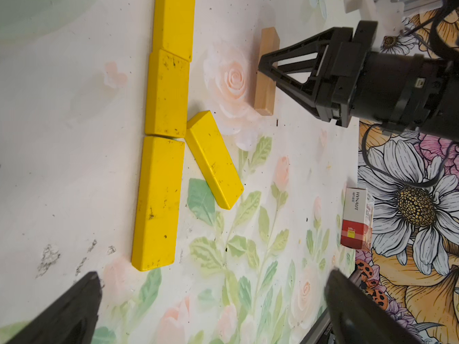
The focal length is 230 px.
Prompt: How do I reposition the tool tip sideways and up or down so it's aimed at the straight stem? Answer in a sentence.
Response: Slide 3.7 centimetres left and 5.0 centimetres up.

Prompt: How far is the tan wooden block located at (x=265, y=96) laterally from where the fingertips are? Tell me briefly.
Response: 5.6 centimetres right or so.

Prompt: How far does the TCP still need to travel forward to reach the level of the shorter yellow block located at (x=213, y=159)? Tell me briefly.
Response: About 12.0 centimetres.

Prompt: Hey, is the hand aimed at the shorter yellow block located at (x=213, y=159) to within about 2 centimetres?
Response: yes

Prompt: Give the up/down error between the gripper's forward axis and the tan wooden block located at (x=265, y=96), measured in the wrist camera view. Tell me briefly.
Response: A correction of 2.6 centimetres up.

